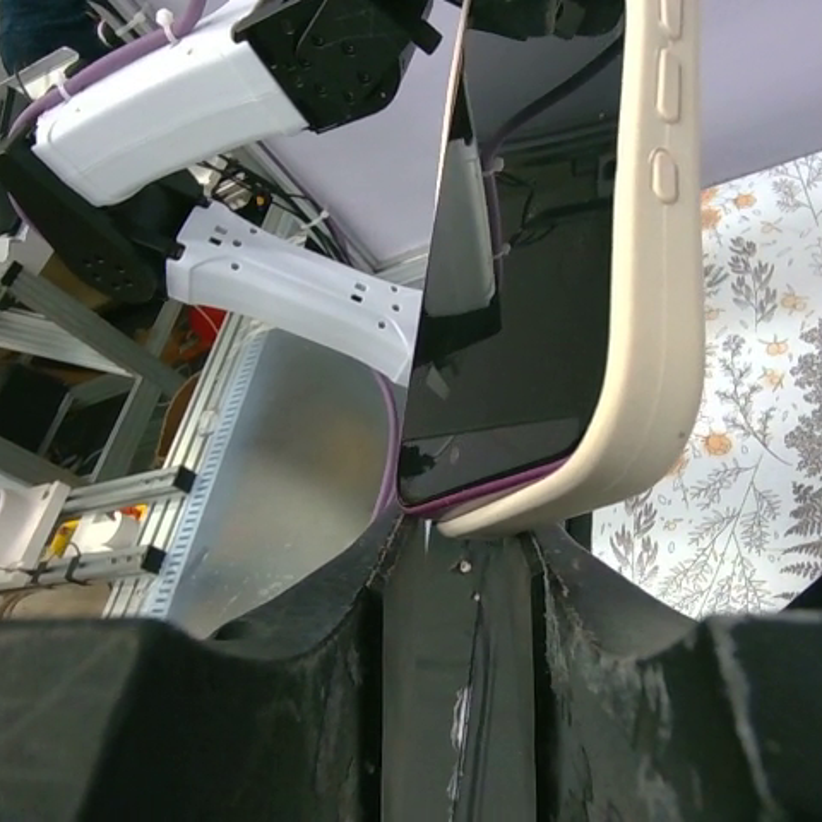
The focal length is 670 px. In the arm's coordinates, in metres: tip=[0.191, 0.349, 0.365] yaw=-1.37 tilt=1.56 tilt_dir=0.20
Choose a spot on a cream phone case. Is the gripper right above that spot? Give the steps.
Cream phone case: at (646, 410)
Going straight down, the gripper lands at: (751, 786)
Error right in the image ≈ 0.052 m (as if seen from straight overhead; perspective puts the point's pixel left of the landing spot)
Error up in the image ≈ -0.033 m (as if seen from straight overhead; perspective puts the point's pixel above the landing spot)
Image right, in the arm's axes = (cos(yaw), sin(yaw)) = (cos(-1.37), sin(-1.37)) = (0.199, -0.980)
Image up, in the arm's axes = (-sin(yaw), cos(yaw)) = (0.980, 0.199)
Move = error right × image right + error up × image up = 0.052 × (0.199, -0.980) + (-0.033) × (0.980, 0.199) = (-0.022, -0.058) m
Goal = tip + move = (0.191, 0.349) + (-0.022, -0.058) = (0.169, 0.291) m
Length of the move = √((-0.022)² + (-0.058)²) = 0.062 m
Lined up (within 0.02 m)? 0.062 ≥ 0.02, so no
